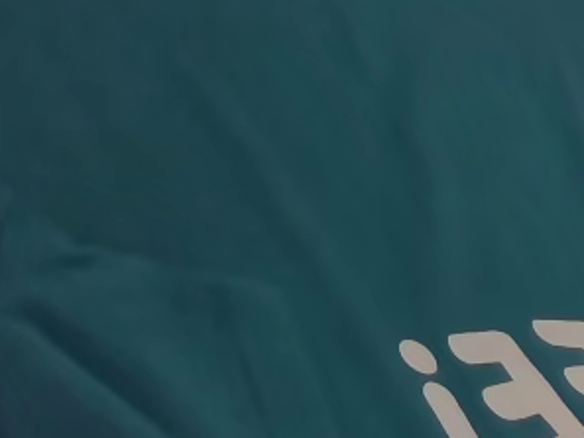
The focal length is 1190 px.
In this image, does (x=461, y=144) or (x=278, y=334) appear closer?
(x=278, y=334)

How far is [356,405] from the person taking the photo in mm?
327

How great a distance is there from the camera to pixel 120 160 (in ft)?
1.188

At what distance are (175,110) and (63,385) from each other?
0.145 meters

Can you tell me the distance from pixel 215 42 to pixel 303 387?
166 mm

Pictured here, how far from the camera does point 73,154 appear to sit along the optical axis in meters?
0.353

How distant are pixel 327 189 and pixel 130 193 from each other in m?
0.077

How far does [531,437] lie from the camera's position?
13.81 inches

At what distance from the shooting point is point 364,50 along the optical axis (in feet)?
1.606

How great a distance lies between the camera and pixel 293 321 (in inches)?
13.39

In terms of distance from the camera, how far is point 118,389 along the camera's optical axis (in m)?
0.284

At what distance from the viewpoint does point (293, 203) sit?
386 mm

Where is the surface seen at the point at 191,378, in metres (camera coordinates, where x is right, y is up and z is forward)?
(-0.025, -0.040, 0.300)

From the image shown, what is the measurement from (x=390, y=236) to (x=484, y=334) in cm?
4.6

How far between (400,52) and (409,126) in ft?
0.184

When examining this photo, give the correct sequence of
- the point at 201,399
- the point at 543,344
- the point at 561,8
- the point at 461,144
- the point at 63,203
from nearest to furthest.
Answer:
the point at 201,399 → the point at 63,203 → the point at 543,344 → the point at 461,144 → the point at 561,8

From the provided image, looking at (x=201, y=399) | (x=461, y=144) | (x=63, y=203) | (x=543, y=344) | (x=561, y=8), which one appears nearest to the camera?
(x=201, y=399)

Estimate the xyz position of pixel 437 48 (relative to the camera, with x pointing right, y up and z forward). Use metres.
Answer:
(0.063, 0.074, 0.520)

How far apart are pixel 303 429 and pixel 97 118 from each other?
4.88 inches

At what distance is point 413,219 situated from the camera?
0.411 m

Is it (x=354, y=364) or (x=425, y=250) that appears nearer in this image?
(x=354, y=364)

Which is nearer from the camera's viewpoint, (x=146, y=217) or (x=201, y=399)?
(x=201, y=399)

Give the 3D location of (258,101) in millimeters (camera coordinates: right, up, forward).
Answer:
(-12, 42, 424)
